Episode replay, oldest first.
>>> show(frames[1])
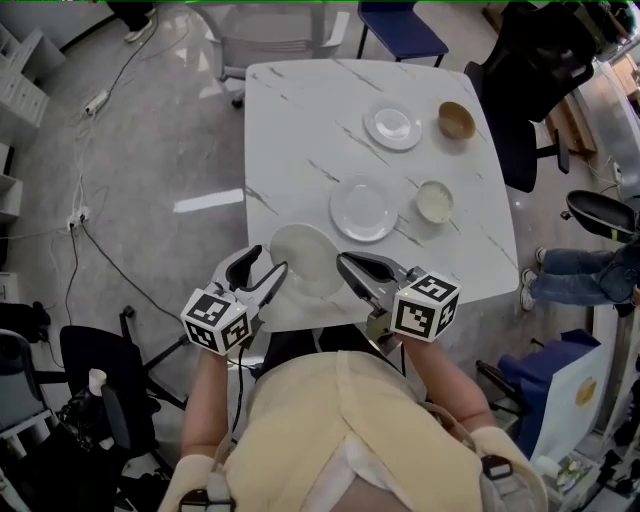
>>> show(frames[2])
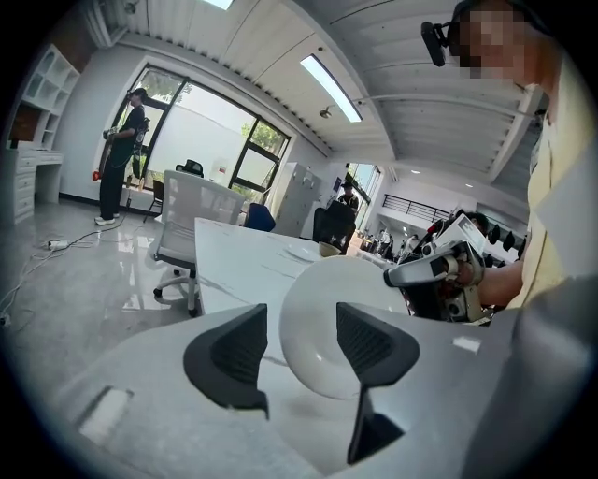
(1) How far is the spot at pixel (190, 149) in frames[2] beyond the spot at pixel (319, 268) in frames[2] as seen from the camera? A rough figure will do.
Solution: Around 6 ft
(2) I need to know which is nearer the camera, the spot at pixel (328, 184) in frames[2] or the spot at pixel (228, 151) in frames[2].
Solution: The spot at pixel (228, 151) in frames[2]
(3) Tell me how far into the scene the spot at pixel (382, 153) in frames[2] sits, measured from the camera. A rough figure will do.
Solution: Around 9 ft
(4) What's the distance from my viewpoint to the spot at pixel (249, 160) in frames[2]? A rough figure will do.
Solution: Around 9 ft
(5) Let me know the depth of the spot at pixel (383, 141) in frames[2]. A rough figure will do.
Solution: Around 8 ft
